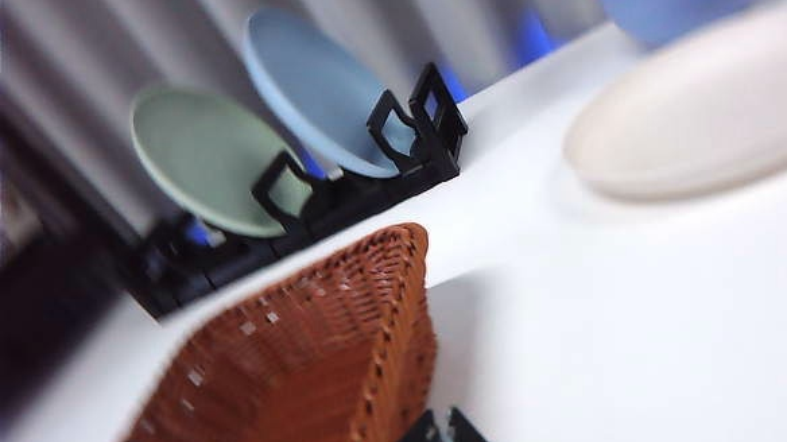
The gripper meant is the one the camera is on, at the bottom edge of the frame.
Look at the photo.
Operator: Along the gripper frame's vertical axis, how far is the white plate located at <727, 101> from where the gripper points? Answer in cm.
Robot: 5.4 up
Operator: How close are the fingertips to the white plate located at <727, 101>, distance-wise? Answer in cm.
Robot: 37.0
